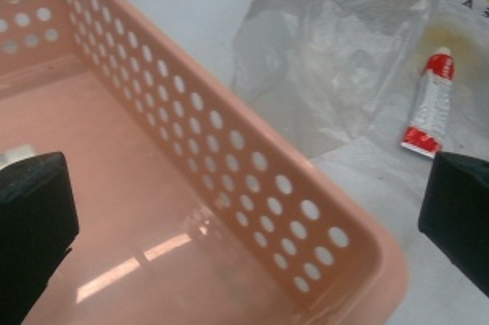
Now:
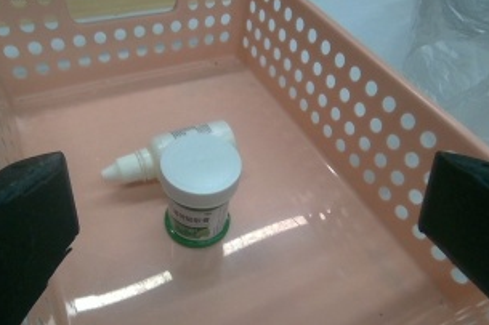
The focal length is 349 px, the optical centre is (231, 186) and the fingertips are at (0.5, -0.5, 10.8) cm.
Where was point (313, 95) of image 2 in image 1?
[142, 95]
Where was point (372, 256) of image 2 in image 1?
[220, 273]
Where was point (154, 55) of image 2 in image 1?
out of view
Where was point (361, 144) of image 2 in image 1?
[191, 148]
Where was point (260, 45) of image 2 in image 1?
[88, 41]
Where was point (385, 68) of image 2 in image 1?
[184, 59]
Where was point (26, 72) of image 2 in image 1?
out of view
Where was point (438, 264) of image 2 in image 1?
[284, 273]
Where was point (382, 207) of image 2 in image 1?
[227, 214]
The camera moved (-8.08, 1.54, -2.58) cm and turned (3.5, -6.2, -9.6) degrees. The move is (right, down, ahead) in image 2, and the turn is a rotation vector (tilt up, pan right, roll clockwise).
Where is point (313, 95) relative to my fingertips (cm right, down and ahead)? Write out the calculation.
Same point in image 1: (142, 95)
Lens distortion: small
With the camera's turn undone = (142, 95) rotated by (-3.5, 6.2, 9.6) degrees = (196, 109)
Disparity in x = 196 − 313 = -117 px
Pixels from centre = 196 − 231 = -35 px
Depth = (focal length × move right − pixels from centre × move ahead) / disparity = (349 × (-8.08) − (-35) × (-2.58)) / (-117) = (-2819.92 − 90.3) / (-117) = -2910.22 / (-117) = 24.9 cm
Right of the camera = (x − centre x) × depth / focal length = (313 − 231) × 24.9 / 349 = 5.9 cm
Down from the camera = (y − centre y) × depth / focal length = (95 − 186) × 24.9 / 349 = -6.5 cm
From the fingertips = (right, down, depth) − fingertips = (5.9, -6.5, 24.9) − (0.5, -0.5, 10.8) = (5.4, -6.0, 14.1) cm
Between the fingers? no
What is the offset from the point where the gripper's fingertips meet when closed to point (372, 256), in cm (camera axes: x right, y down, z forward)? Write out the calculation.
Same point in image 1: (220, 273)
Lens distortion: small
With the camera's turn undone = (220, 273) rotated by (-3.5, 6.2, 9.6) degrees = (241, 296)
Disparity in x = 241 − 372 = -131 px
Pixels from centre = 241 − 231 = 10 px
Depth = (focal length × move right − pixels from centre × move ahead) / disparity = (349 × (-8.08) − 10 × (-2.58)) / (-131) = (-2819.92 − (-25.8)) / (-131) = -2794.12 / (-131) = 21.3 cm
Right of the camera ≈ 8.7 cm
Down from the camera ≈ 4.4 cm
From the fingertips = (right, down, depth) − fingertips = (8.7, 4.4, 21.3) − (0.5, -0.5, 10.8) = (8.2, 4.9, 10.5) cm
Between the fingers? no
